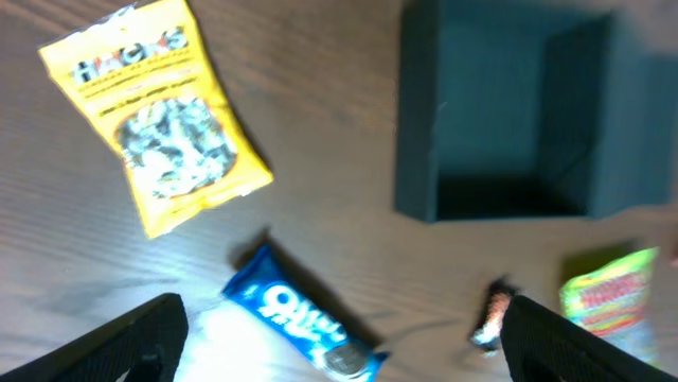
How far do you have to raise or lower the gripper, in its own frame, to point straight at the yellow snack packet seen at column 128, row 65?
0.044 m up
How much approach distance remains between the fingertips and the yellow snack packet seen at column 128, row 65?
~0.208 m
